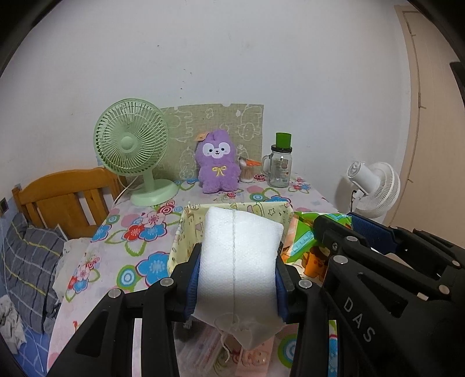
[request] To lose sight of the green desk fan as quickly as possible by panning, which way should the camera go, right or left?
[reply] Right.
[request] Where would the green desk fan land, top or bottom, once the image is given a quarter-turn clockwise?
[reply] Top.
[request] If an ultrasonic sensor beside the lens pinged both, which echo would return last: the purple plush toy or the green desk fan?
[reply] The purple plush toy.
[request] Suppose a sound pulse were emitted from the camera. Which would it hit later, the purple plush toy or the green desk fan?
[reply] The purple plush toy.
